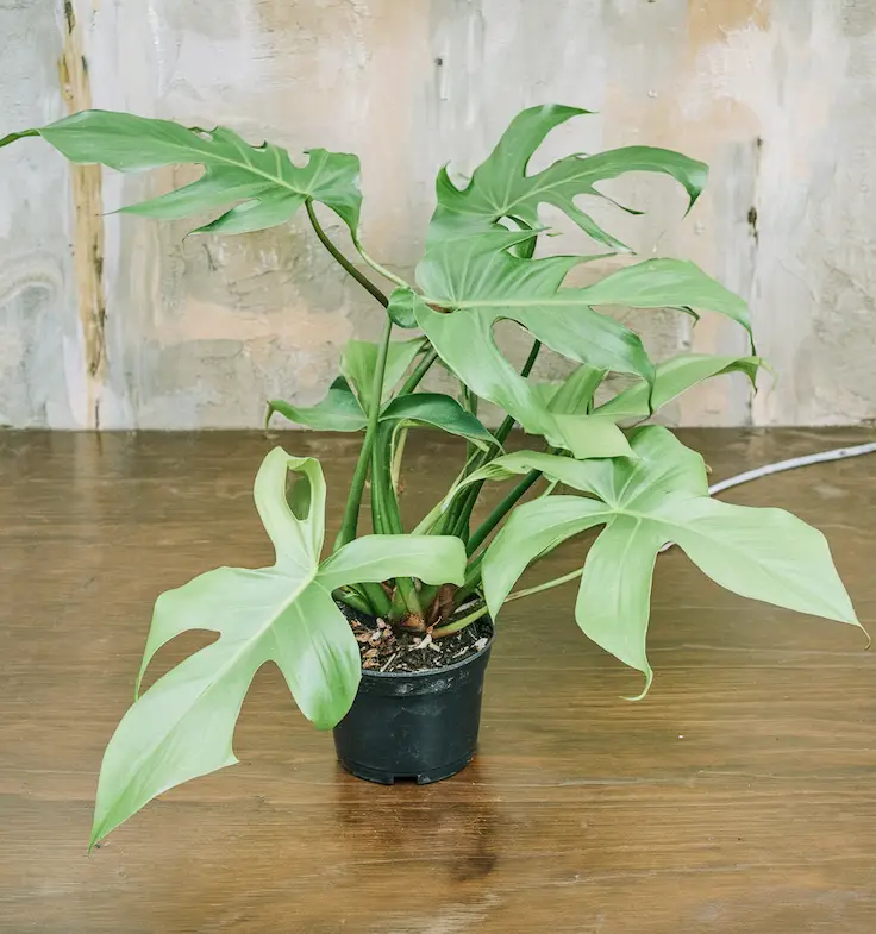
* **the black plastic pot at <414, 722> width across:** 13 cm
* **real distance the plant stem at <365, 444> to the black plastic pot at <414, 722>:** 23 cm
